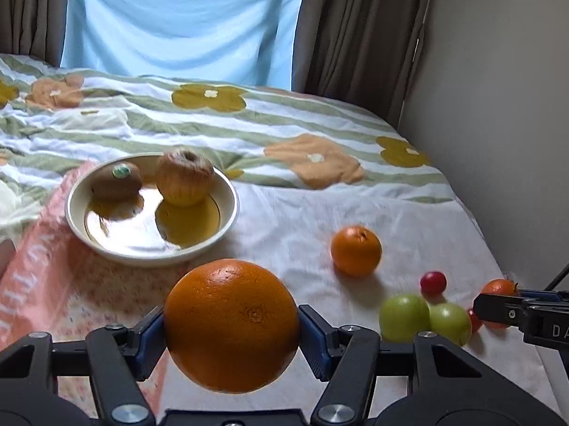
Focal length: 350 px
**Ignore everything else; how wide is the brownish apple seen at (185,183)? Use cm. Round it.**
About 7 cm.

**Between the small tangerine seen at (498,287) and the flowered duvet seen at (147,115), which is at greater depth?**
The flowered duvet is the farther one.

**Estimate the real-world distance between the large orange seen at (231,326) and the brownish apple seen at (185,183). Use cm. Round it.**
Estimated: 29 cm.

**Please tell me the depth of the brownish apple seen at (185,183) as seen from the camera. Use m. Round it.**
It's 0.39 m away.

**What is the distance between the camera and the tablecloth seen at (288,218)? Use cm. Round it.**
Looks like 45 cm.

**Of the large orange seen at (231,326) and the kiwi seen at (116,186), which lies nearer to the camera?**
the large orange

